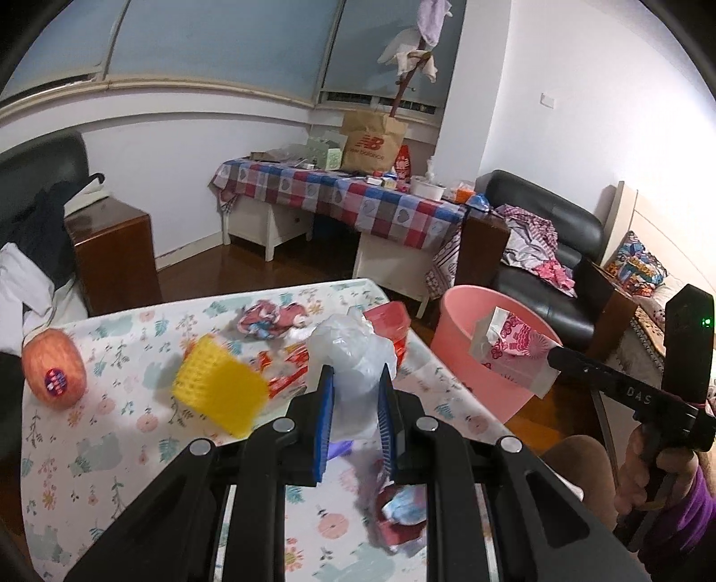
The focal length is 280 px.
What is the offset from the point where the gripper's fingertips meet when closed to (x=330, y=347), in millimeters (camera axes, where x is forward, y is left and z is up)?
(-11, 11, 16)

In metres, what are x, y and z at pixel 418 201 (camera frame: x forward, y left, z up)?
(1.034, -0.251, 0.411)

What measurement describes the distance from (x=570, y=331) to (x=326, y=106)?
208.5 centimetres

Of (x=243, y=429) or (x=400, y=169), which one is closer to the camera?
(x=243, y=429)

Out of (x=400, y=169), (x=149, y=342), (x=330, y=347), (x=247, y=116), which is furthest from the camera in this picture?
(x=400, y=169)

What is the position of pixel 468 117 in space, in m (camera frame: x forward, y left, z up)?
(1.228, -0.650, 1.078)

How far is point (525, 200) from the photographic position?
121.3cm

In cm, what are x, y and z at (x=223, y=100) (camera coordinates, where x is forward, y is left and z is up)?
(102.0, 68.8, 106.1)

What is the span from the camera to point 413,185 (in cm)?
118.2

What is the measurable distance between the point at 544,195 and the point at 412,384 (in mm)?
1511

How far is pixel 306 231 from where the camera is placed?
176.3 centimetres

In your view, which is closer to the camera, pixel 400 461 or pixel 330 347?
pixel 400 461

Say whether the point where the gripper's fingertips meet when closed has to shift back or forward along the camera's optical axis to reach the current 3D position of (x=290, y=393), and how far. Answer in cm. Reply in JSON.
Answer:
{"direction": "forward", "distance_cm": 10.6}

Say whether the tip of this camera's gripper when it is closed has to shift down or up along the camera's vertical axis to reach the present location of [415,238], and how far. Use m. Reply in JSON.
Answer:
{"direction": "up", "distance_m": 0.305}

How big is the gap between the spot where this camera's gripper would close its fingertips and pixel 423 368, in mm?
206

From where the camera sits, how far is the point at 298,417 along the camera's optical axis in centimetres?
8.2

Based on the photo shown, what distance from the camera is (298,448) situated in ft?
0.227

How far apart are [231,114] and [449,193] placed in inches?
51.00

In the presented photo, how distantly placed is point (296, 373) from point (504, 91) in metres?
1.870

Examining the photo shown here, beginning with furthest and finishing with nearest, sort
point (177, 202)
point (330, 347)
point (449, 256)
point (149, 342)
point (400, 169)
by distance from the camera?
point (400, 169)
point (177, 202)
point (449, 256)
point (149, 342)
point (330, 347)

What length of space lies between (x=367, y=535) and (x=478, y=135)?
1.740 m

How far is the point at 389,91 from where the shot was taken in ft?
4.786

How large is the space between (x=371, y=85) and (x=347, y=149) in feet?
2.330

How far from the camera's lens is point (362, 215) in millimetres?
1132

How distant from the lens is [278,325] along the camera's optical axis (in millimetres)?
293

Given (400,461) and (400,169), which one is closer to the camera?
(400,461)

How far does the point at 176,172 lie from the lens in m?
1.056
